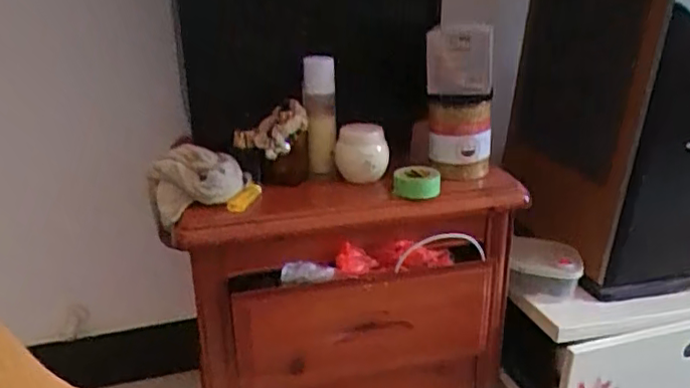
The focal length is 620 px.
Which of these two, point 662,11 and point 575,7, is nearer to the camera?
point 575,7

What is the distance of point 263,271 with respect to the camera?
770mm

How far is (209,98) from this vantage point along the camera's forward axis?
94.3cm

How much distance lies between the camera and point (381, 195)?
81.4cm

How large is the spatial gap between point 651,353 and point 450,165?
398 mm

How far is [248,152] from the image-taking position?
32.95 inches

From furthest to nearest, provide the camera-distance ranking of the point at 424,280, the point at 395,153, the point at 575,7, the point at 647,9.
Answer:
the point at 395,153
the point at 424,280
the point at 647,9
the point at 575,7

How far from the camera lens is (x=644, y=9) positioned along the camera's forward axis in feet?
2.048

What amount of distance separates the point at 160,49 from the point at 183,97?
0.258ft

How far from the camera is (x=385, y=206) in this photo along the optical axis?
79.3 cm

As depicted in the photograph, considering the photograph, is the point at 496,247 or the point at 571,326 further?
the point at 571,326

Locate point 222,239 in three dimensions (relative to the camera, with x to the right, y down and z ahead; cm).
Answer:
(-14.4, 5.4, 72.8)

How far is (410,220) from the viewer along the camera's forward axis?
78.3 centimetres

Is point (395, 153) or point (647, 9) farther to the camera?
point (395, 153)

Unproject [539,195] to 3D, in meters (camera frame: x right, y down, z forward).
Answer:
(0.334, 0.003, 1.060)

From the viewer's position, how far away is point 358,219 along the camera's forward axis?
77.1 centimetres

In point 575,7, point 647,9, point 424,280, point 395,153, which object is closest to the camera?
point 575,7

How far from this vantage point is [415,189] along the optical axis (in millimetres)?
817

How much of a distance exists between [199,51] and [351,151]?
28.0 cm

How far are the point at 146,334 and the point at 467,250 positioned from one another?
672mm

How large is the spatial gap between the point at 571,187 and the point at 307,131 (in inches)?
18.68

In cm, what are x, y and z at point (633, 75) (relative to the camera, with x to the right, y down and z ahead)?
(35.6, -14.6, 76.4)

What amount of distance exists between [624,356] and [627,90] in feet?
1.237
